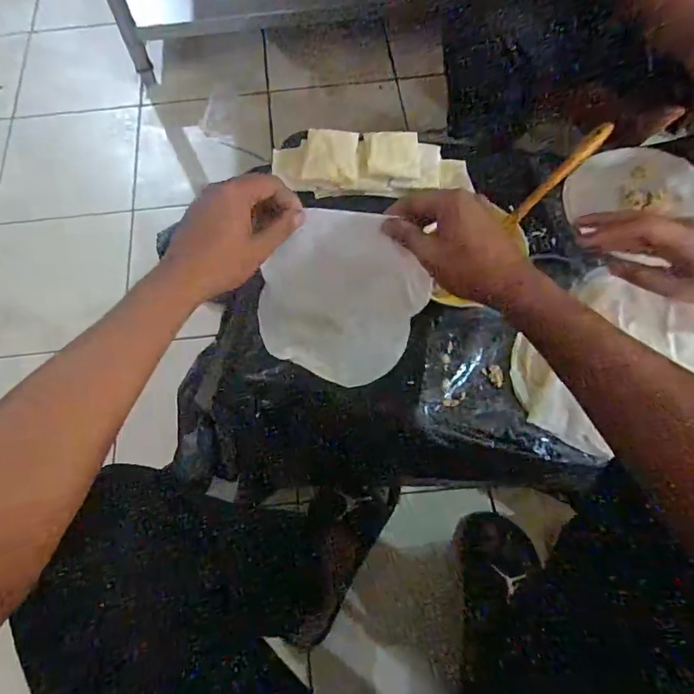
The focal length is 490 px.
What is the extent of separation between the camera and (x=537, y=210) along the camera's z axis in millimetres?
684

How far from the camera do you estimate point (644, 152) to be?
0.657 m

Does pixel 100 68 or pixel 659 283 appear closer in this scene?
pixel 659 283

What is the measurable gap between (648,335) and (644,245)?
5.33 inches

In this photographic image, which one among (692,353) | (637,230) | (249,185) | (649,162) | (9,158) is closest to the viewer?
(249,185)

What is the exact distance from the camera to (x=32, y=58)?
109.7 cm

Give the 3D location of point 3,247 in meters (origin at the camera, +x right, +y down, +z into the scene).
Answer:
(-0.672, -0.194, 0.892)

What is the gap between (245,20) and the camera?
3.466 feet

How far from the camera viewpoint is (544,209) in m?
0.677

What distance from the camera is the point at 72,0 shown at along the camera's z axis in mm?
1178

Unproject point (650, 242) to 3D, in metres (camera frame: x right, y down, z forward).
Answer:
(0.306, -0.108, 0.513)

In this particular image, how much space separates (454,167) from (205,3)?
2.621ft

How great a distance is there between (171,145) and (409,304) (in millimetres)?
744

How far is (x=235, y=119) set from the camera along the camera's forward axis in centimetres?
105.1

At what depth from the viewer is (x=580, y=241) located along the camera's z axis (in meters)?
0.579

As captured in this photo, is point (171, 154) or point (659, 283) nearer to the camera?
point (659, 283)

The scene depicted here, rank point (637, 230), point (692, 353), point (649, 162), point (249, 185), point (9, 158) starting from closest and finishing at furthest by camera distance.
1. point (249, 185)
2. point (637, 230)
3. point (692, 353)
4. point (649, 162)
5. point (9, 158)

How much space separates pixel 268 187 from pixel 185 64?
92.3 cm

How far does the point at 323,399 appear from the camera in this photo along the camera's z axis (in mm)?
604

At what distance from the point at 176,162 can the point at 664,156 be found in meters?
0.885

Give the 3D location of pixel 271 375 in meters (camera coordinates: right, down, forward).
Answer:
(-0.095, 0.034, 0.601)

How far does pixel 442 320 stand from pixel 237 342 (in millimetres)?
255

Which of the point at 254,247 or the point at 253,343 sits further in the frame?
the point at 253,343
